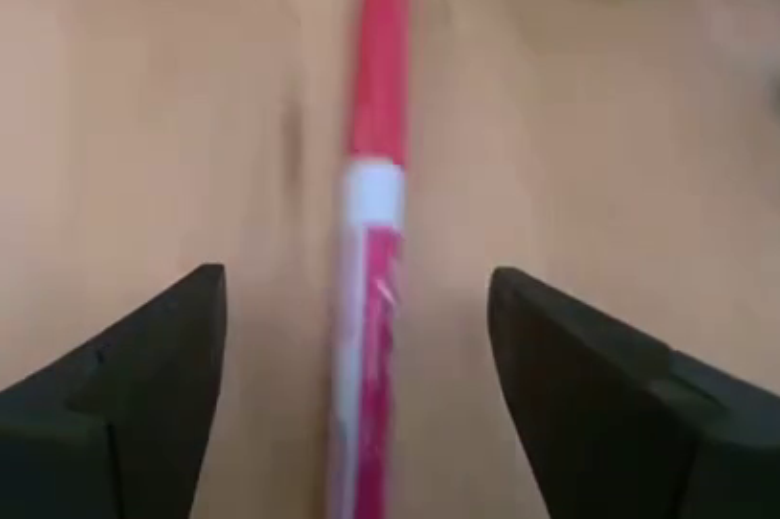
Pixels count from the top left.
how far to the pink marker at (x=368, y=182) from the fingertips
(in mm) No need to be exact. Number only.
27
